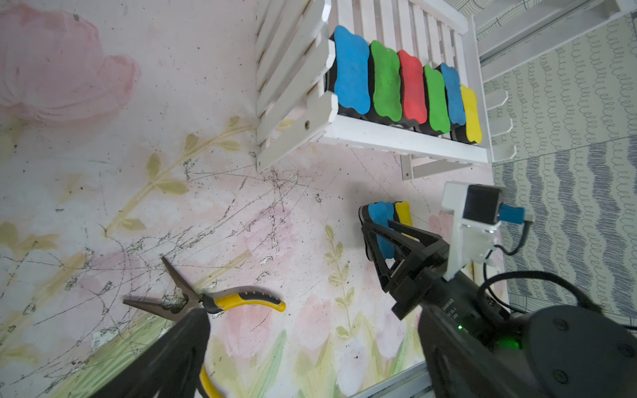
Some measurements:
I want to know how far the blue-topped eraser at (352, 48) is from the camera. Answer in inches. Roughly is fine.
8 in
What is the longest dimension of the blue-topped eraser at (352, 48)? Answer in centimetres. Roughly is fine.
7 cm
